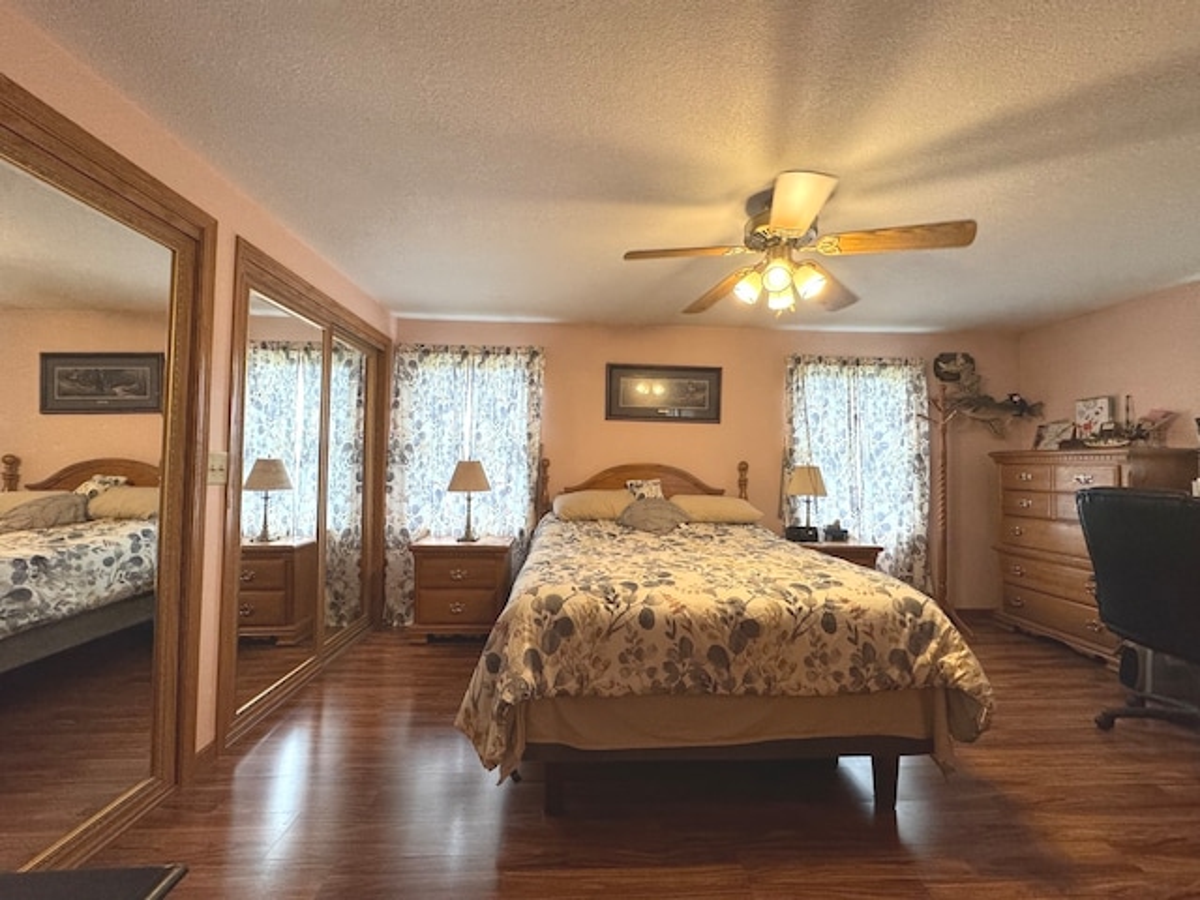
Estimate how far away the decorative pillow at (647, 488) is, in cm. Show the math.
Opposite edges: (626, 489), (662, 488)
Physical size ~ 26.8 cm
Size in the image = sqrt((662 - 626)**2 + (489 - 488)**2) = 36 px
Focal length ~ 570 px
Distance from the camera = focal length * physical size / size in the image = 570 * 26.8 / 36 = 424.3 cm
